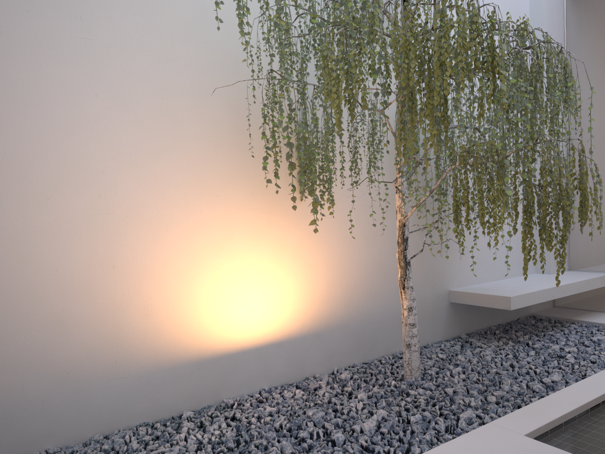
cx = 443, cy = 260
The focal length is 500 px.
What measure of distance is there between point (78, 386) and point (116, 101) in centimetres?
148

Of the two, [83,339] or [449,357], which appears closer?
[83,339]

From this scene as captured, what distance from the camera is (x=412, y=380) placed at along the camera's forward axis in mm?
3177

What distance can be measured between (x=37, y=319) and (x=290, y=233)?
4.47 ft

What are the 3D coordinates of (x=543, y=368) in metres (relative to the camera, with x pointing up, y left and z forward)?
(-0.72, -0.69, 3.29)

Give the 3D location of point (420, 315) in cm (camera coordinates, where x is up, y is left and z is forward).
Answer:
(-45, 17, 401)

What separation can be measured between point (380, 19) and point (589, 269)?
323 cm

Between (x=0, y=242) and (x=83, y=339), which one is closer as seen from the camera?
(x=0, y=242)

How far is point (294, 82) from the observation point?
112 inches

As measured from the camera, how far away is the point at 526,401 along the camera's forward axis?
108 inches

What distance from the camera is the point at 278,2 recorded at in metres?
2.17

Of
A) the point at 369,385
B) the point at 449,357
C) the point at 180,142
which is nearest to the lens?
the point at 180,142

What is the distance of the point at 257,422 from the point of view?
8.74 ft

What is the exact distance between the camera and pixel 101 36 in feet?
8.33

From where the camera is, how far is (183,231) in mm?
2830

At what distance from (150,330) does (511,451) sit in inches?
81.1

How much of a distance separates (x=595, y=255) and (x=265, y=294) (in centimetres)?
306

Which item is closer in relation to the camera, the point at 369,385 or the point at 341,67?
the point at 341,67

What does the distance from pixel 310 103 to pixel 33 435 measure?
2357 mm

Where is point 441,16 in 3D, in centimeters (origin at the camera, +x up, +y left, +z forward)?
(99, 2, 200)

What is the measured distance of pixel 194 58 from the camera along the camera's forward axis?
2829 mm

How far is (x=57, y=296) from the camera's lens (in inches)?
97.0

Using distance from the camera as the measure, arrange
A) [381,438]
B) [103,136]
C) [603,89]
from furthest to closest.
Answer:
[603,89] → [103,136] → [381,438]
